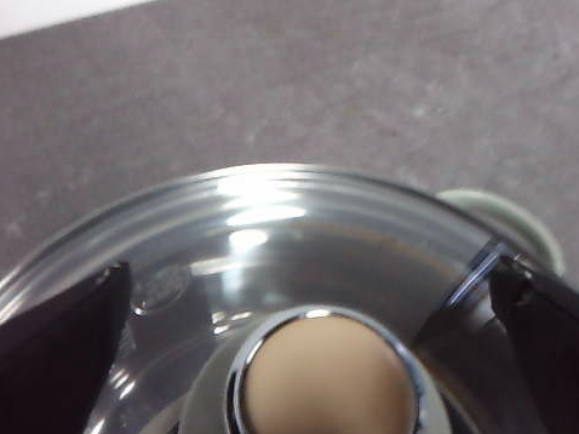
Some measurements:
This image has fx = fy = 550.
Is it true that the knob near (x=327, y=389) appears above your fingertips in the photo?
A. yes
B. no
B. no

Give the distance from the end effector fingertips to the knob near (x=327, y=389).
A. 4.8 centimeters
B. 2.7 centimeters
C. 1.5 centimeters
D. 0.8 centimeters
B. 2.7 centimeters

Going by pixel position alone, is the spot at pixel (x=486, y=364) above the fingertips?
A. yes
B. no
B. no

